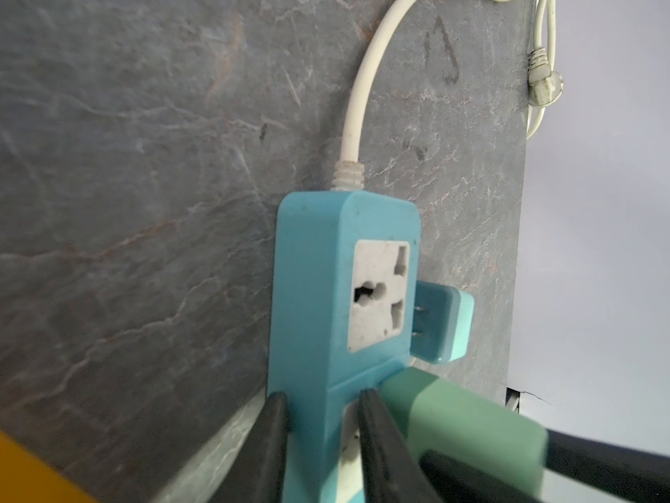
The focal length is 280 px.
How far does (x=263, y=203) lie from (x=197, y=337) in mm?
46

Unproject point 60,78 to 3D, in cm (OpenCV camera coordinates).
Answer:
(-6.0, -3.5, 5.6)

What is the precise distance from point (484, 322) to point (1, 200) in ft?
1.12

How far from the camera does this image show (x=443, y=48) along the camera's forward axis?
180mm

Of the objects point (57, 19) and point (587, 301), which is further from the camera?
point (587, 301)

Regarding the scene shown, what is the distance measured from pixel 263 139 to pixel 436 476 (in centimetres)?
10.8

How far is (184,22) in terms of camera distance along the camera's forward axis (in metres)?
0.07

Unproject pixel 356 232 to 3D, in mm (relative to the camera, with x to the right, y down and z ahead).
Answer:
(6, -6, 87)

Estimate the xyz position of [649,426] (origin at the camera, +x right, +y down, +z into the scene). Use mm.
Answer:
(413, 215, 406)

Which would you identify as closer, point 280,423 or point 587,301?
point 280,423

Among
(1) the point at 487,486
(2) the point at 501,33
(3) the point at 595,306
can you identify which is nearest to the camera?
(1) the point at 487,486

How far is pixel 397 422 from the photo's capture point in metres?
0.10

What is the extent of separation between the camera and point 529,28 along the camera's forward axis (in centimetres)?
31.6

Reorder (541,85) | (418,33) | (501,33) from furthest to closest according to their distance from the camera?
(541,85), (501,33), (418,33)

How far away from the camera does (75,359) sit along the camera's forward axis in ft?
0.21

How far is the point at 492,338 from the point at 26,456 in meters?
0.37

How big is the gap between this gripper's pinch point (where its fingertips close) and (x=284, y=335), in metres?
0.03

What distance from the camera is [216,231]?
8.6 cm

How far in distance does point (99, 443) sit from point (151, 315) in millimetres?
32

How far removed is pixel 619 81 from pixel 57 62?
1.567ft

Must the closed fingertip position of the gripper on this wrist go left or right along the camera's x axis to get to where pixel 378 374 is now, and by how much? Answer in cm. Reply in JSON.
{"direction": "right", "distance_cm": 2.3}

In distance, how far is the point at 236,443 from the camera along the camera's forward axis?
9.9cm

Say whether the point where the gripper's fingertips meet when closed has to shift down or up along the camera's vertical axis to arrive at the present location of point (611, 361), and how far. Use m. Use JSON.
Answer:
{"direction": "down", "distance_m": 0.085}

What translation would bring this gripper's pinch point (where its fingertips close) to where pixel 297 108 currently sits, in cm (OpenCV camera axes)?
(-0.7, -9.9, 0.8)

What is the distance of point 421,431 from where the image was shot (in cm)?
9.2

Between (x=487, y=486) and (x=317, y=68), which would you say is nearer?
(x=487, y=486)

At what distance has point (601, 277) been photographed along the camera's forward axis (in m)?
0.37
